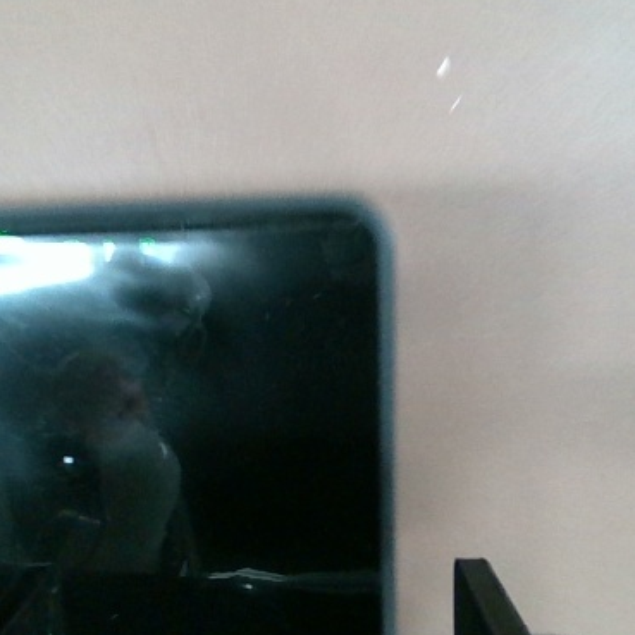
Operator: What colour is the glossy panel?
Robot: The glossy panel is black.
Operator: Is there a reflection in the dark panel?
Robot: Yes, there is.
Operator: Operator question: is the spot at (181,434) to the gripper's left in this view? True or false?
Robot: true
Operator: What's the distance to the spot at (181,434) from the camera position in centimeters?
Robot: 28 cm
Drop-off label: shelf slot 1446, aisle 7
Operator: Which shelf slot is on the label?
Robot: Shelf slot 1446
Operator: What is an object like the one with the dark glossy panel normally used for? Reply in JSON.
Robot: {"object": "dark glossy panel, likely a screen", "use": "displaying images or information"}
